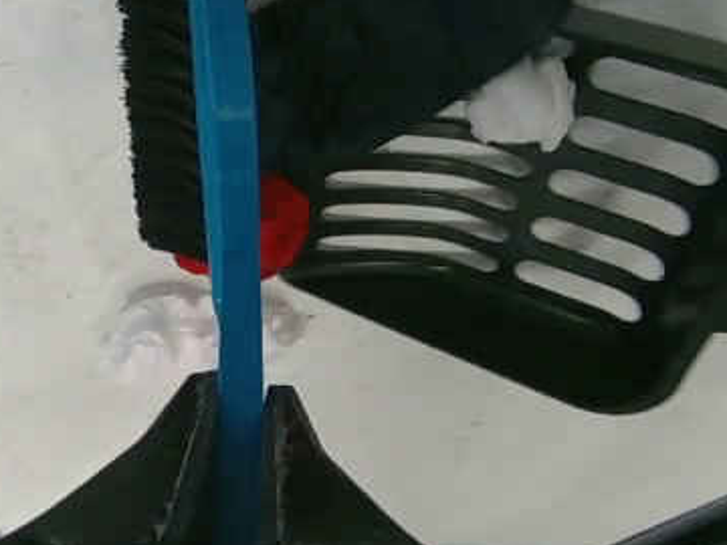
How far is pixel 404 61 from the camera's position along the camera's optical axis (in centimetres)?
17.7

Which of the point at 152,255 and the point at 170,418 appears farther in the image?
the point at 152,255

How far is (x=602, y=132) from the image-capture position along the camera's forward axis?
0.222 metres

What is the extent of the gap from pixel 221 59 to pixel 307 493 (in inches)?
2.59

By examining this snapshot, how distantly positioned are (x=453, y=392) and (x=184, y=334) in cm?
10.0

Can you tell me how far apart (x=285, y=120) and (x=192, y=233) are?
0.035 m

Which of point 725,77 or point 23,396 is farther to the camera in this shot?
point 23,396

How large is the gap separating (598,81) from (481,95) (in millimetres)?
41

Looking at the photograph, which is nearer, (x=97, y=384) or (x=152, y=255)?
(x=152, y=255)

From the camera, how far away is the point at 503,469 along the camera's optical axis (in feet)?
1.070

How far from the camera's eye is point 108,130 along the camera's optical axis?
20.9cm

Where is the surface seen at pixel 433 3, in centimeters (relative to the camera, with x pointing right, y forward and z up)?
(1.4, 17.2, 5.7)

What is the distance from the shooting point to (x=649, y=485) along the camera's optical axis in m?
0.342

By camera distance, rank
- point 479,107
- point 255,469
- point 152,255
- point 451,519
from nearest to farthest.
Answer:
point 255,469, point 479,107, point 152,255, point 451,519

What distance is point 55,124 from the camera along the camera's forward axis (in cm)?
20.6

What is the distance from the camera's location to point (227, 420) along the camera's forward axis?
117 millimetres

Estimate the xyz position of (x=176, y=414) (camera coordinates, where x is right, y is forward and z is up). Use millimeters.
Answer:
(-29, 119, -22)

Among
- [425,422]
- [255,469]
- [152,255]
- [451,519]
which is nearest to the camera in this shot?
[255,469]

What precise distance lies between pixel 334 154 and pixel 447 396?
0.130 m

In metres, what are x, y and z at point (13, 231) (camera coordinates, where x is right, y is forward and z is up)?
(-0.104, 0.227, 0.013)

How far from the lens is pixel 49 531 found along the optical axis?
0.075 m

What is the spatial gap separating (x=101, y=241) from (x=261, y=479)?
155mm

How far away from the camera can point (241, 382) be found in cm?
11.9
